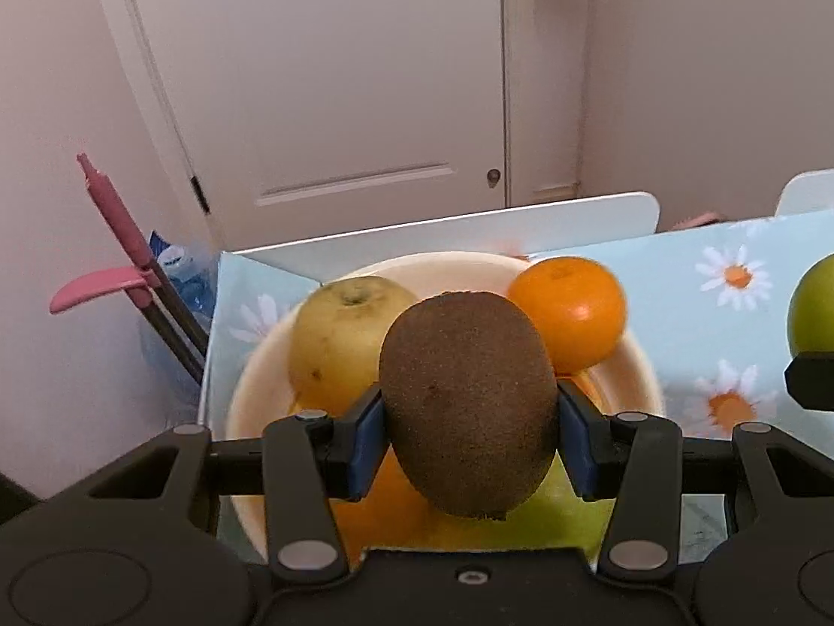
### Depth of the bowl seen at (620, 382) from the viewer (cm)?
roughly 27 centimeters

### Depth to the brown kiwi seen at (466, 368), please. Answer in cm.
roughly 13 centimeters

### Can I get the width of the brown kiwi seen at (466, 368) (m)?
roughly 0.04 meters

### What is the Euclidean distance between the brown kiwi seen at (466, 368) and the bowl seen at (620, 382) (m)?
roughly 0.16 meters

